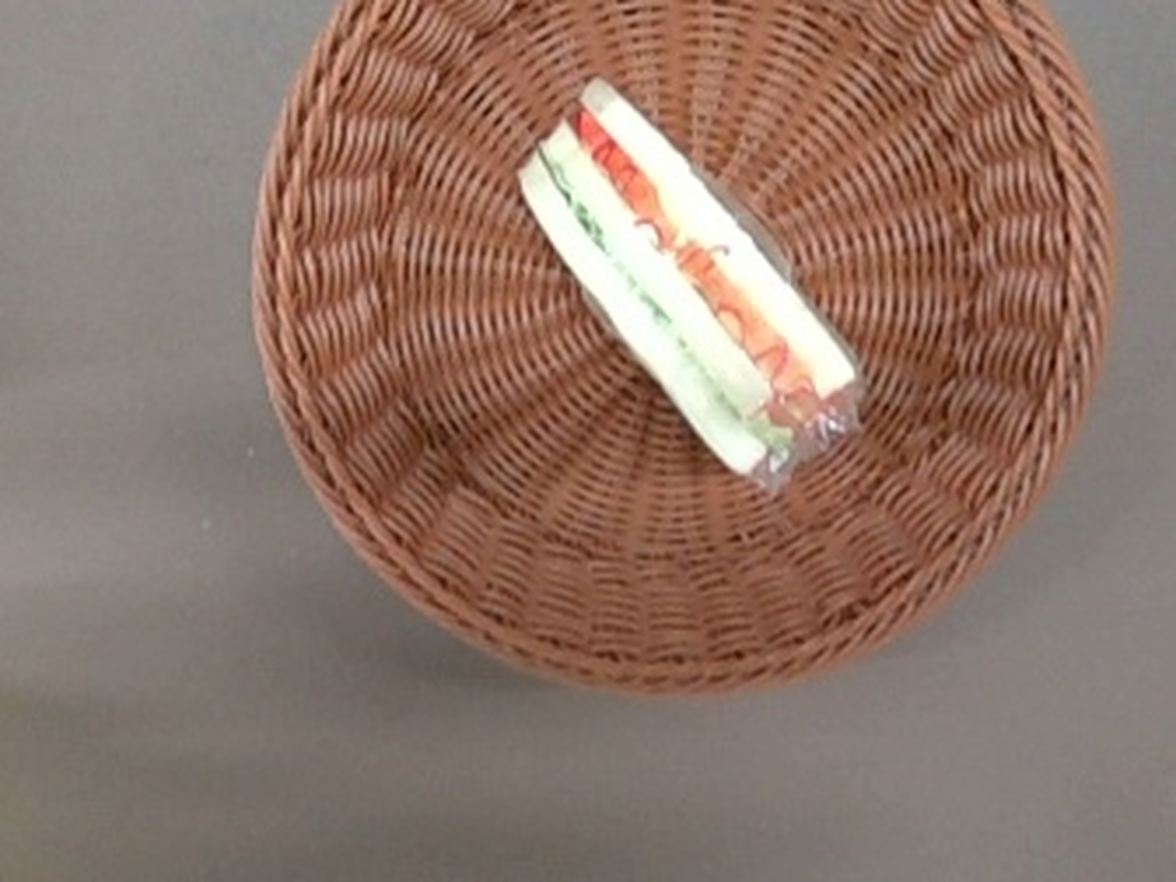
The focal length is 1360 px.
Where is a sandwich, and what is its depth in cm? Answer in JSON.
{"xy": [691, 278], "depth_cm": 42.3}
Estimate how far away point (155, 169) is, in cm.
50.1
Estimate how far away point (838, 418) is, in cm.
40.1
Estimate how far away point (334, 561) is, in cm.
55.5
